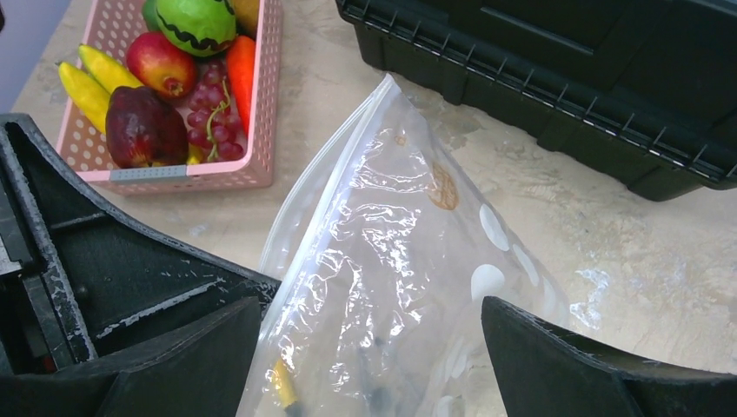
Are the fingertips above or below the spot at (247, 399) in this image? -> above
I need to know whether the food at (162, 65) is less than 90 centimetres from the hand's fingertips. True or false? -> true
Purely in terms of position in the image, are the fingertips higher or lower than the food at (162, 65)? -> lower
